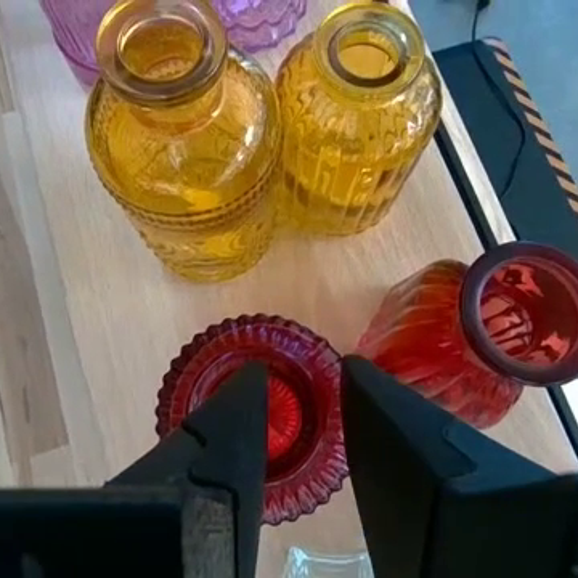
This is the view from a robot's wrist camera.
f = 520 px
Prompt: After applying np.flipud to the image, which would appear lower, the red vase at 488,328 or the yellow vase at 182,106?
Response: the yellow vase

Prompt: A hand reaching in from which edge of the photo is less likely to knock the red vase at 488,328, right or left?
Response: left

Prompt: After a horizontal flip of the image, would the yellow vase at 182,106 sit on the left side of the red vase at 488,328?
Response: no

